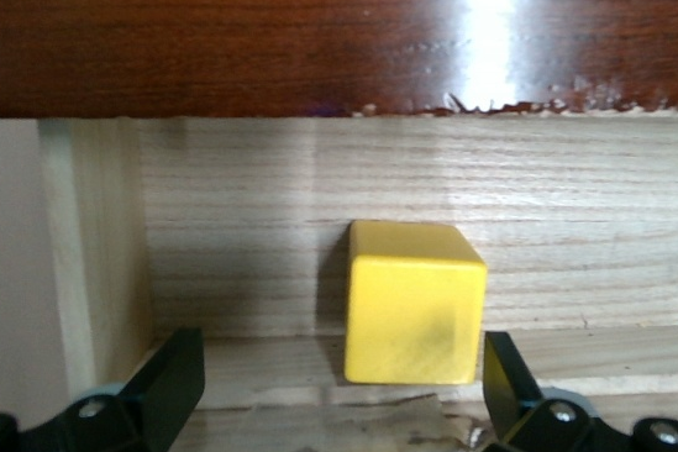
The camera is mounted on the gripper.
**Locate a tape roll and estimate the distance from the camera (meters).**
I can't tell, because I don't see any tape roll.

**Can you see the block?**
yes

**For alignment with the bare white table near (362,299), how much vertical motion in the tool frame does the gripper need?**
No bare white table in view, so I can't say.

